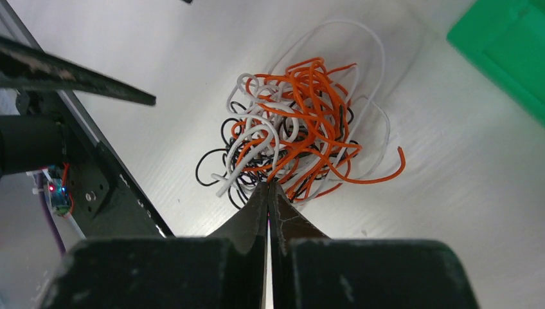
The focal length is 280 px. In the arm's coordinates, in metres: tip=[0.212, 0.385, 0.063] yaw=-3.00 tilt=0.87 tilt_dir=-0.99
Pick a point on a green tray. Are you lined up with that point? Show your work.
Green tray: pixel (496, 35)
Where the gripper would land, going straight down: (303, 171)
Gap right in the picture: about 0.096 m
Gap up in the picture: about 0.068 m
Picture right, in the arm's axes = (cos(yaw), sin(yaw)) = (cos(-3.00), sin(-3.00)) = (-0.990, -0.141)
Picture up, in the arm's axes = (-sin(yaw), cos(yaw)) = (0.141, -0.990)
Move = gap right * picture right + gap up * picture up = 0.096 * (-0.990, -0.141) + 0.068 * (0.141, -0.990) = (-0.085, -0.081) m
Goal = tip + move = (0.212, 0.385) + (-0.085, -0.081) = (0.127, 0.304) m
Distance to move = sqrt((-0.085)^2 + (-0.081)^2) = 0.117 m
Lined up (within 0.02 m)? 0.117 >= 0.02, so no
